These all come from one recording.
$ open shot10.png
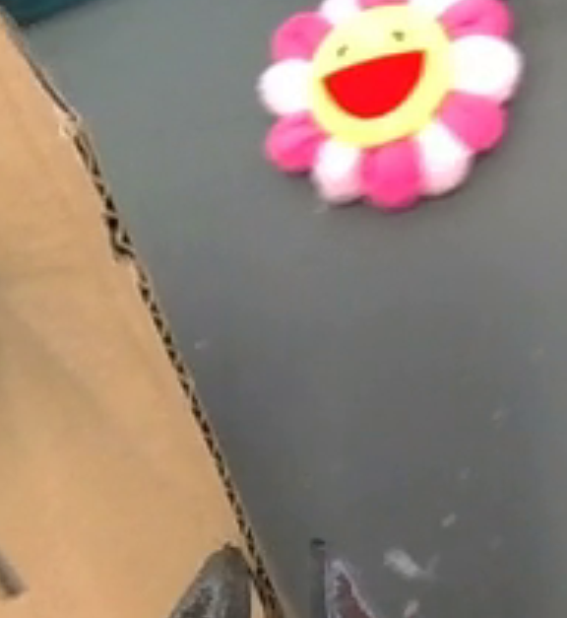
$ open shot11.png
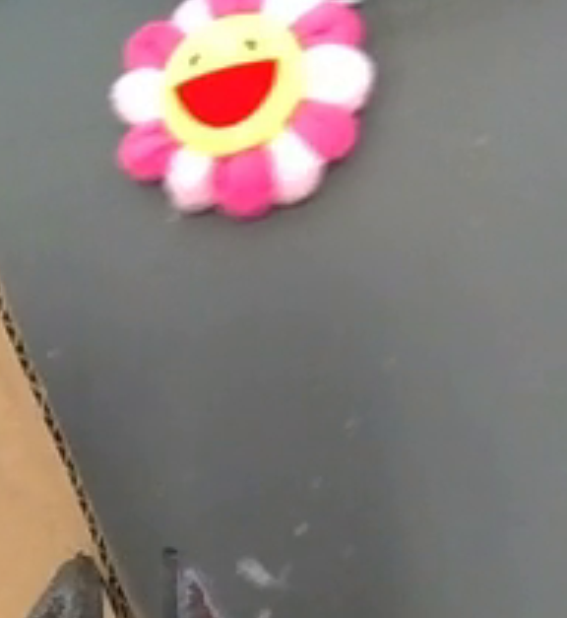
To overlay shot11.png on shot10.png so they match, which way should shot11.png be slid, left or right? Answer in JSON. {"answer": "right"}
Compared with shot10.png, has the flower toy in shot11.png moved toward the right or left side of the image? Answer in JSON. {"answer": "left"}
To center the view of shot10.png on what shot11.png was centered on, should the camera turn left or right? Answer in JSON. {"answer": "right"}
